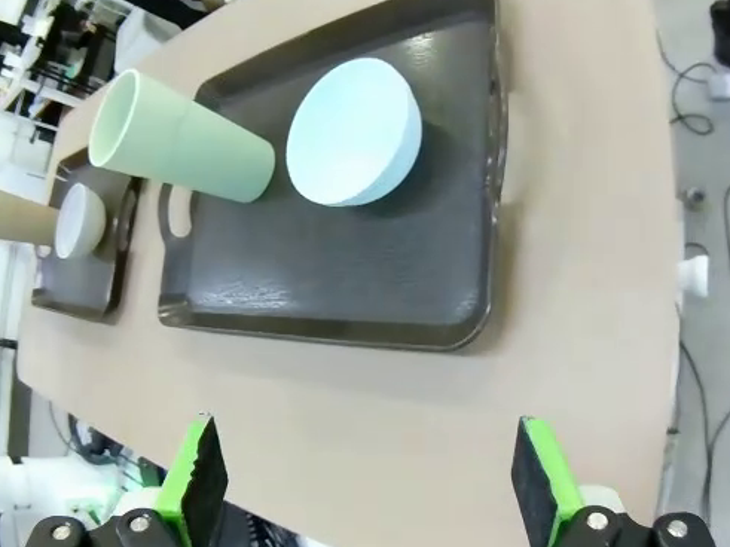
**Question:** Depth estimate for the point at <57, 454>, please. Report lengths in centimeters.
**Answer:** 282.9cm.

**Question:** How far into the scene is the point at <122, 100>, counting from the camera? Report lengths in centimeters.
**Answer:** 43.7cm.

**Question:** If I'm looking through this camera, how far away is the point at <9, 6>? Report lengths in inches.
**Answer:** 92.2in.

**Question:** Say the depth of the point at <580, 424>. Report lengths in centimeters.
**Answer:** 29.5cm.

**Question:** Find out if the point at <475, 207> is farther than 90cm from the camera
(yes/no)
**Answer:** No.

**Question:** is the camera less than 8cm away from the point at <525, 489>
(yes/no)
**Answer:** No.

